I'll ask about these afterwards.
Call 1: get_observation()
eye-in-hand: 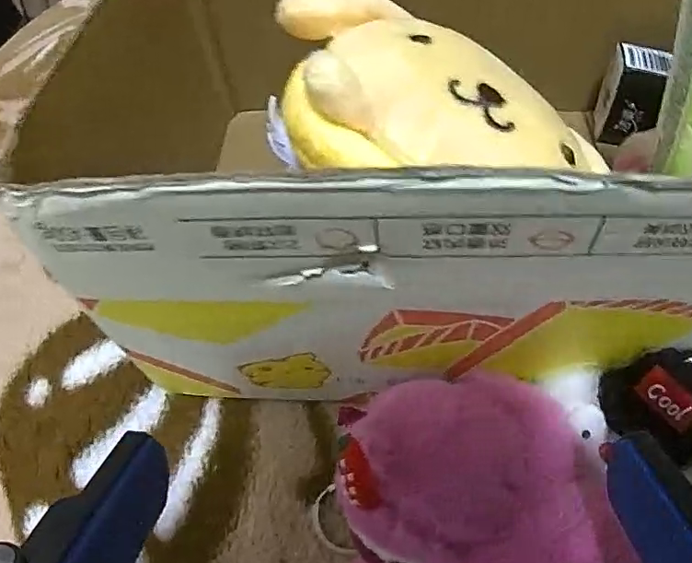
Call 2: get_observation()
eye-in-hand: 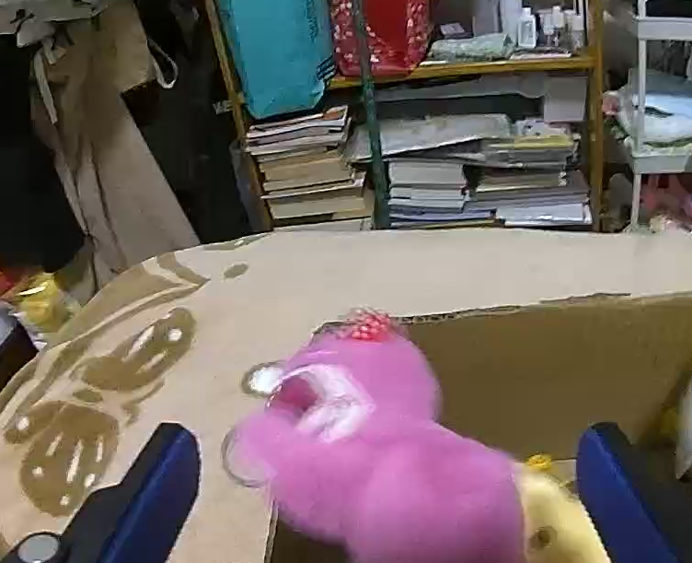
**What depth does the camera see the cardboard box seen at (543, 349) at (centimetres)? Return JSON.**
{"answer_cm": 22.3}

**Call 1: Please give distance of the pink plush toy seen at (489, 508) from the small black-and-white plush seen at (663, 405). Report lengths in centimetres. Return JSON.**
{"answer_cm": 5.4}

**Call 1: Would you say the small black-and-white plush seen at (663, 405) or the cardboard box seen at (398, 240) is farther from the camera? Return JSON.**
{"answer": "small black-and-white plush"}

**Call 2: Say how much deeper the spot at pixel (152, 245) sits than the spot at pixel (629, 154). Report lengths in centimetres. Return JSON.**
{"answer_cm": 27.3}

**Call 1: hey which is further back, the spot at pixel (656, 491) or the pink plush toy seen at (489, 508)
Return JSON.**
{"answer": "pink plush toy seen at (489, 508)"}

